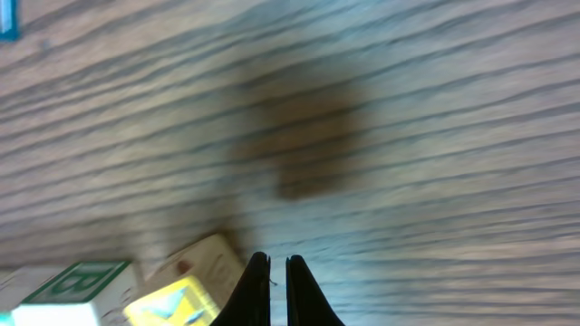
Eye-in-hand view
Checking: how far is the spot at x=183, y=177 from my camera right now (centimeters)? Reply in plain English.
Somewhere near 12.1 centimetres.
Checking: how far is the spot at x=243, y=122 from my camera right now (centimeters)? Reply in plain English.
Somewhere near 11.4 centimetres.
Checking: how far is the spot at x=575, y=240 from my camera right now (centimeters)? Reply in plain English.
Somewhere near 11.3 centimetres.
Checking: how far is the spot at x=115, y=32 from my camera right now (centimeters)? Reply in plain English.
Somewhere near 11.0 centimetres.
Checking: how far is the spot at x=289, y=140 from my camera right now (centimeters)? Reply in plain English.
Somewhere near 11.4 centimetres.
Checking: how far is the spot at x=547, y=244 from my camera right now (centimeters)? Reply in plain English.
Somewhere near 11.5 centimetres.
What's the range from the camera to the spot at x=558, y=84 (centimeters)? Reply in plain English.
10.1 centimetres, roughly.
